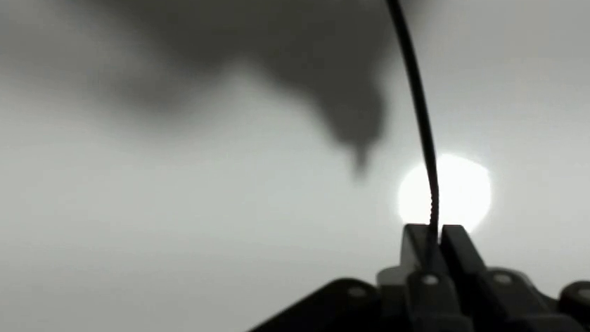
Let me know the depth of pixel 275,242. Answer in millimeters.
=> Around 223 mm
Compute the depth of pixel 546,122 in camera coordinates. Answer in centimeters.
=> Around 20.2 cm
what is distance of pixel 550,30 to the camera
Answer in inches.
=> Around 7.3 in
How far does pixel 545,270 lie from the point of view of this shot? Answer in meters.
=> Around 0.234 m
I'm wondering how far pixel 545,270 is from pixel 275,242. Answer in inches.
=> Around 5.1 in
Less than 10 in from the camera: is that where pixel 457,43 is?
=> Yes
